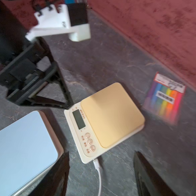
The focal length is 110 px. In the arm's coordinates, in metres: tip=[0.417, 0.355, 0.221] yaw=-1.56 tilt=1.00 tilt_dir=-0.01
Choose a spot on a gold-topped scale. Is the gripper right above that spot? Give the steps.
Gold-topped scale: at (111, 115)
Spot straight below the gripper: (97, 164)
Offset right in the image ≈ 0.032 m
Offset up in the image ≈ 0.100 m
Image right, in the arm's axes = (cos(yaw), sin(yaw)) = (cos(-1.56), sin(-1.56)) = (0.011, -1.000)
Image up, in the arm's axes = (-sin(yaw), cos(yaw)) = (1.000, 0.011)
Move = offset right · image right + offset up · image up = 0.032 · (0.011, -1.000) + 0.100 · (1.000, 0.011) = (0.100, -0.031) m
New position = tip + move = (0.417, 0.355) + (0.100, -0.031) = (0.517, 0.324) m
Length of the move = √(0.100² + (-0.031)²) = 0.105 m
Lined up (within 0.02 m)? 0.105 ≥ 0.02, so no
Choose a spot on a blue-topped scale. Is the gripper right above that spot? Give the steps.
Blue-topped scale: at (18, 148)
Spot straight below the gripper: (97, 164)
Offset right in the image ≈ -0.174 m
Offset up in the image ≈ 0.026 m
Image right, in the arm's axes = (cos(yaw), sin(yaw)) = (cos(-1.56), sin(-1.56)) = (0.011, -1.000)
Image up, in the arm's axes = (-sin(yaw), cos(yaw)) = (1.000, 0.011)
Move = offset right · image right + offset up · image up = -0.174 · (0.011, -1.000) + 0.026 · (1.000, 0.011) = (0.024, 0.174) m
New position = tip + move = (0.417, 0.355) + (0.024, 0.174) = (0.441, 0.529) m
Length of the move = √(0.024² + 0.174²) = 0.176 m
Lined up (within 0.02 m)? 0.176 ≥ 0.02, so no
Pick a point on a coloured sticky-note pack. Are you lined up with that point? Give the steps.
Coloured sticky-note pack: at (165, 99)
Spot straight below the gripper: (97, 164)
Offset right in the image ≈ 0.191 m
Offset up in the image ≈ 0.152 m
Image right, in the arm's axes = (cos(yaw), sin(yaw)) = (cos(-1.56), sin(-1.56)) = (0.011, -1.000)
Image up, in the arm's axes = (-sin(yaw), cos(yaw)) = (1.000, 0.011)
Move = offset right · image right + offset up · image up = 0.191 · (0.011, -1.000) + 0.152 · (1.000, 0.011) = (0.154, -0.189) m
New position = tip + move = (0.417, 0.355) + (0.154, -0.189) = (0.571, 0.166) m
Length of the move = √(0.154² + (-0.189)²) = 0.244 m
Lined up (within 0.02 m)? 0.244 ≥ 0.02, so no
